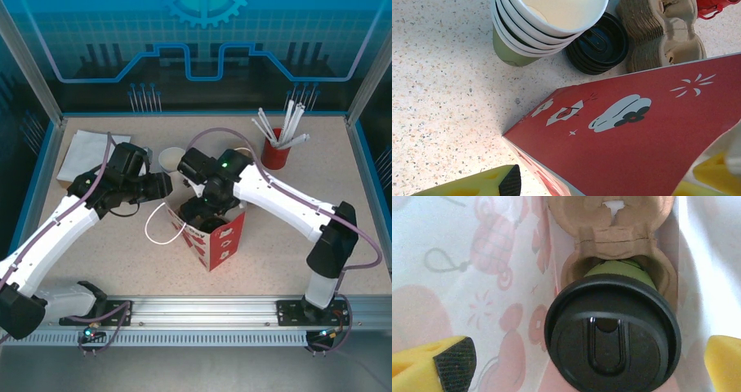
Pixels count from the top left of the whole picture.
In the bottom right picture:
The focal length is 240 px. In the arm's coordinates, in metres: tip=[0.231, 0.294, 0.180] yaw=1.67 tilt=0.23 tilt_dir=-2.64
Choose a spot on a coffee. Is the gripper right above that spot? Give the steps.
Coffee: at (613, 338)
Going straight down, the gripper lands at: (593, 307)
Gap right in the picture ≈ 0.011 m
Gap up in the picture ≈ -0.022 m
Picture right, in the arm's axes = (cos(yaw), sin(yaw)) = (cos(1.67), sin(1.67)) = (-0.099, 0.995)
Picture up, in the arm's axes = (-sin(yaw), cos(yaw)) = (-0.995, -0.099)
Move = gap right * picture right + gap up * picture up = 0.011 * (-0.099, 0.995) + (-0.022) * (-0.995, -0.099) = (0.021, 0.013) m
Target = tip + move = (0.231, 0.294) + (0.021, 0.013) = (0.252, 0.307) m
Distance to move = sqrt(0.021^2 + 0.013^2) = 0.025 m
Lined up (within 0.02 m)? 0.025 >= 0.02, so no
